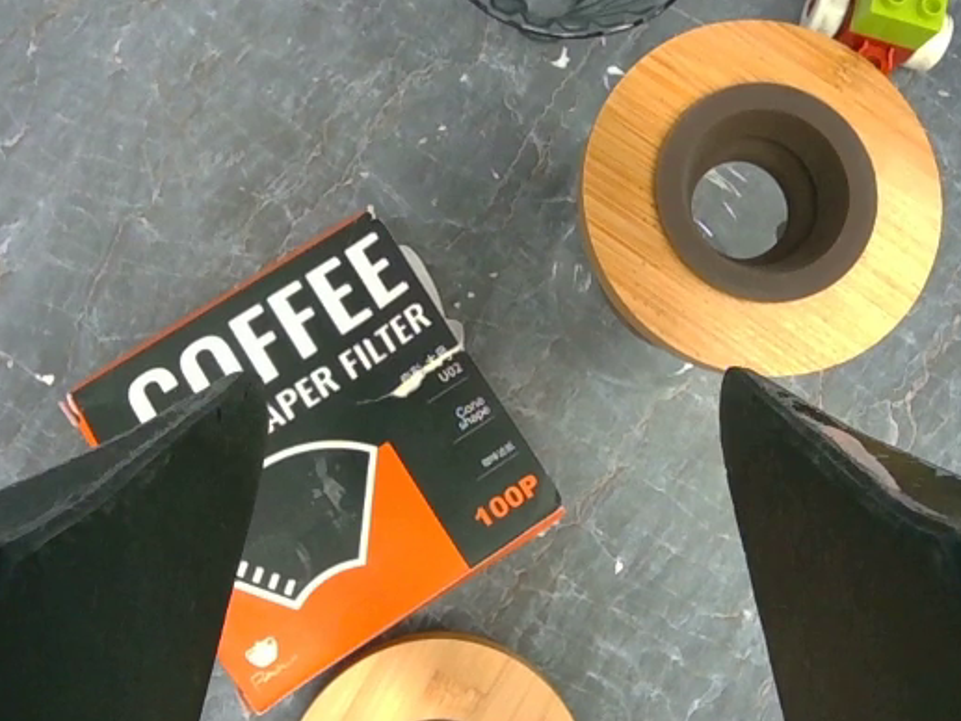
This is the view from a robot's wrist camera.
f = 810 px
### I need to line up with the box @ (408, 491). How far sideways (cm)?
Something like 3.0 cm to the left.

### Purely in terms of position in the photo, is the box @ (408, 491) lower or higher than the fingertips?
In the photo, the box @ (408, 491) appears lower than the fingertips.

